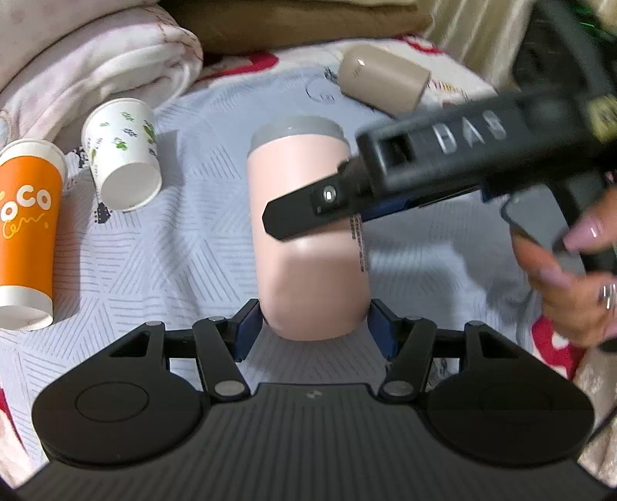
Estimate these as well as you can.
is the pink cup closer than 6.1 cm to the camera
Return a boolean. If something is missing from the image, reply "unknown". false
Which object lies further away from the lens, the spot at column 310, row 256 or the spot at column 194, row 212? the spot at column 194, row 212
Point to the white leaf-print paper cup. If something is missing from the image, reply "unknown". column 123, row 154
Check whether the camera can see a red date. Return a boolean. false
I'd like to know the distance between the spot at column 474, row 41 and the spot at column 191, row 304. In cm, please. 121.5 cm
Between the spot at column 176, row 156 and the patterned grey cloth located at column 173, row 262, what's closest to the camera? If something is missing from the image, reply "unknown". the patterned grey cloth located at column 173, row 262
